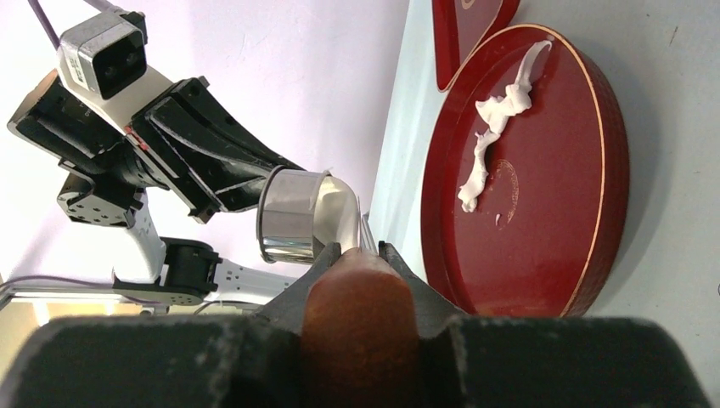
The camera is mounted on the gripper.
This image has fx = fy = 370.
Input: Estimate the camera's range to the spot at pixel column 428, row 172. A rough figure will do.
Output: About 0.50 m.
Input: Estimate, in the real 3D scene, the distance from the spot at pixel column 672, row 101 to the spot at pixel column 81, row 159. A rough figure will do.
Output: About 0.43 m.
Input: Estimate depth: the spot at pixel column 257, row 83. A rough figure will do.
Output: About 0.82 m.
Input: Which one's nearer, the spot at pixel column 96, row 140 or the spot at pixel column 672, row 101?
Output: The spot at pixel column 672, row 101.
